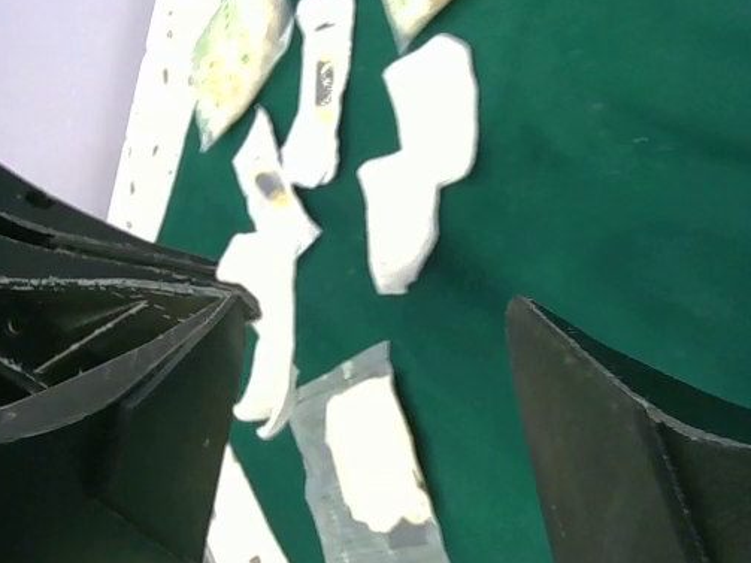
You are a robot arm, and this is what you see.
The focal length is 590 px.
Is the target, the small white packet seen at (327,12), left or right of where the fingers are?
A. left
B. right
A
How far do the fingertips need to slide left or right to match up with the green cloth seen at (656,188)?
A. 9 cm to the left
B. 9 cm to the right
B
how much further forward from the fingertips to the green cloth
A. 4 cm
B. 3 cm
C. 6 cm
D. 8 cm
C
